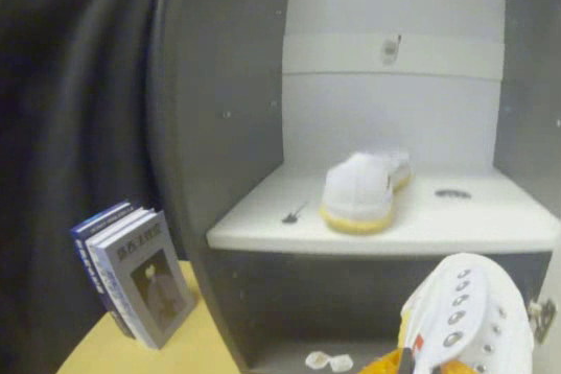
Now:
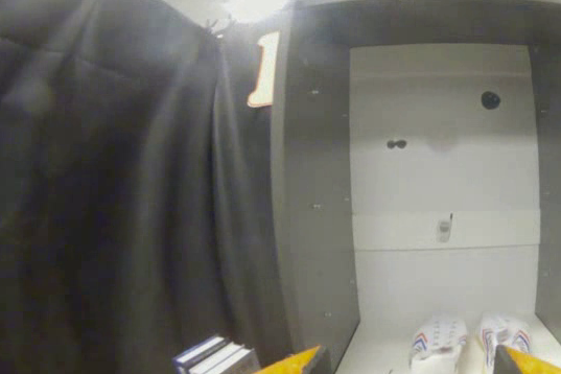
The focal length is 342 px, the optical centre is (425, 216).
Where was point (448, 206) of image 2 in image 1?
[397, 28]
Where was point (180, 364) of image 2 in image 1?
[77, 235]
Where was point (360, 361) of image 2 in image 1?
[268, 196]
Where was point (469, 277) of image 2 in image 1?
[415, 115]
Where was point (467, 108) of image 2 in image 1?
out of view
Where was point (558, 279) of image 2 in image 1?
[525, 112]
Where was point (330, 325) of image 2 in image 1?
[231, 142]
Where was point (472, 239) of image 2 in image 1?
[422, 70]
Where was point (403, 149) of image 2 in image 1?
out of view
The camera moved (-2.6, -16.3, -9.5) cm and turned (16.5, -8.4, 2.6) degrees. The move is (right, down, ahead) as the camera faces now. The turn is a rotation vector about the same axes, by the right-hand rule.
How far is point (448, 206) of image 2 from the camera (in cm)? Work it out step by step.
In image 1: (397, 28)
Lens distortion: too large to triangulate
Estimated depth ~ 63.3 cm
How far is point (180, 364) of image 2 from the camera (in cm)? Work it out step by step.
In image 1: (77, 235)
Lens distortion: too large to triangulate
Estimated depth ~ 47.0 cm
